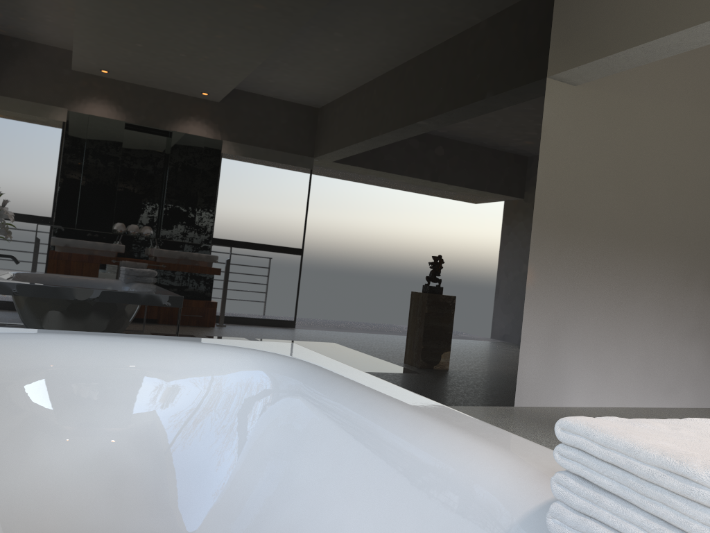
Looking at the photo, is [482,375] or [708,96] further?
[708,96]

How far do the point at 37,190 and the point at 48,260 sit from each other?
0.34m

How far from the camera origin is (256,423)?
5.84ft

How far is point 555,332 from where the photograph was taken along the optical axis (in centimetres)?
441

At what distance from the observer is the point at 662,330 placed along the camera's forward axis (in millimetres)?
4894

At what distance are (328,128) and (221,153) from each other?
664 millimetres

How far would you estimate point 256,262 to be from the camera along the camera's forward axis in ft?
11.3

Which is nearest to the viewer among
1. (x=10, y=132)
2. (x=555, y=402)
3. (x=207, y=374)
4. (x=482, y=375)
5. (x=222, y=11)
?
(x=207, y=374)

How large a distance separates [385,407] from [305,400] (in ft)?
1.16

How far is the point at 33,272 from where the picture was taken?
9.74ft

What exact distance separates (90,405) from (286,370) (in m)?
0.58

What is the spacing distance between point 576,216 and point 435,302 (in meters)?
1.34

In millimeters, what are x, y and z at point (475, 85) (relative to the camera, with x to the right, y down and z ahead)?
(800, -1158, 4064)

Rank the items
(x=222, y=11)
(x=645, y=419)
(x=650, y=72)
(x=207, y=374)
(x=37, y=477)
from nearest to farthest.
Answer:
(x=645, y=419), (x=37, y=477), (x=207, y=374), (x=222, y=11), (x=650, y=72)

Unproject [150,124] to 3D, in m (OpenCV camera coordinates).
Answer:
(-1.06, -0.70, 3.19)

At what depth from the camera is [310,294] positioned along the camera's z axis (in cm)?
359

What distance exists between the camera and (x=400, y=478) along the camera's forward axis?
1.16m

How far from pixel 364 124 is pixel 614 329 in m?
2.52

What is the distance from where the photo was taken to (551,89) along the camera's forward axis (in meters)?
4.35

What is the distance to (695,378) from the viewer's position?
16.7 ft

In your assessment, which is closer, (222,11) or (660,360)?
(222,11)

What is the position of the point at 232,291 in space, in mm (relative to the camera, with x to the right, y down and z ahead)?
(-675, 174, 3392)

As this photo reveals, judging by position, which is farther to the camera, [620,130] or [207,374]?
[620,130]
